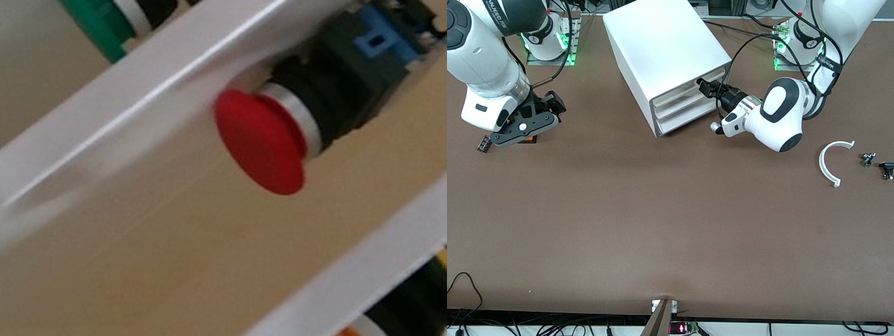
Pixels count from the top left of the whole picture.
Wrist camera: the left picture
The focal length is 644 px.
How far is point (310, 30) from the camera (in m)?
0.197
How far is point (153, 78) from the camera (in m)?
0.147
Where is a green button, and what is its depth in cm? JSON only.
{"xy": [98, 14], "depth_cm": 20.4}
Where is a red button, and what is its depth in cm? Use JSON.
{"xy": [262, 139], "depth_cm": 19.0}
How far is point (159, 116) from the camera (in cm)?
16.9
